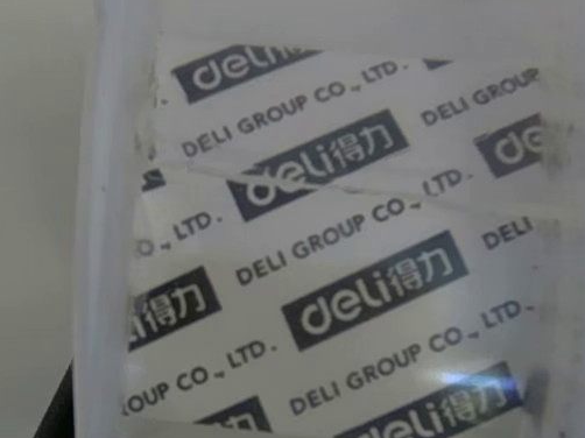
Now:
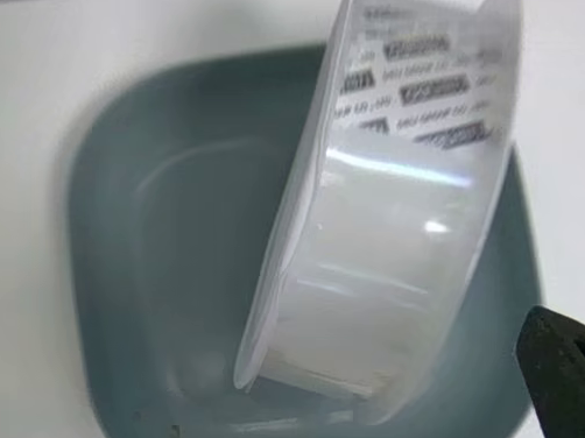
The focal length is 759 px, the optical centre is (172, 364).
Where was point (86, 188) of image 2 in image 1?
out of view
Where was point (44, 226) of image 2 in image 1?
out of view
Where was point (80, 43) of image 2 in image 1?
out of view
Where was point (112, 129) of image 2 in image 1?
out of view
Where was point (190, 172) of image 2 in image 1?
out of view
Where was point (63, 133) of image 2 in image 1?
out of view
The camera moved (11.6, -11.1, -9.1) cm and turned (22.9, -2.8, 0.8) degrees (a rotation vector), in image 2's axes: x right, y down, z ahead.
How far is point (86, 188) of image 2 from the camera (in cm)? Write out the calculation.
Same point in image 1: out of view, so can't triangulate
Depth by eye ≈ 24.3 cm
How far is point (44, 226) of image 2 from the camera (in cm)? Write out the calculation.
Same point in image 1: out of view, so can't triangulate
Depth by eye ≈ 25.9 cm
